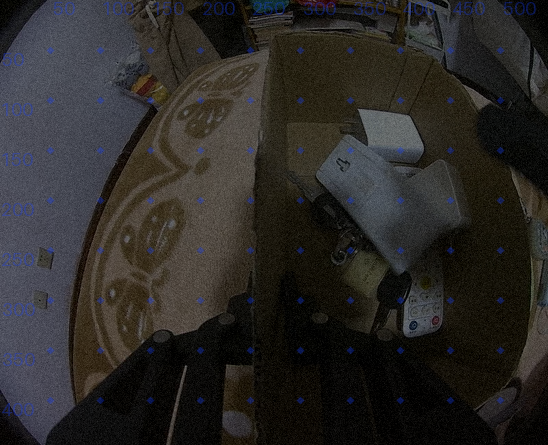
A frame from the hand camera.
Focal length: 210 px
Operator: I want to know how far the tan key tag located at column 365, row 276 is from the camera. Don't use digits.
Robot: One hundred fifty millimetres.
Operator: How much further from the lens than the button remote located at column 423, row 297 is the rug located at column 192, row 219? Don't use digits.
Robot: Eighty-two millimetres.
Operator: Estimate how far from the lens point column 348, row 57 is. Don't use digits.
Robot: One hundred twenty-two millimetres.
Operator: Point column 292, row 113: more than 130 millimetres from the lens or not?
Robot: Yes.
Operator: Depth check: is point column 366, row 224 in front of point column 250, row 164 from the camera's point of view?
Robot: Yes.
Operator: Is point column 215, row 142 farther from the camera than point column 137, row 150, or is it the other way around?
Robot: Point column 137, row 150.
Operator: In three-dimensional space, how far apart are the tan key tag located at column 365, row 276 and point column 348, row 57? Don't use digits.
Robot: One hundred seventy-seven millimetres.
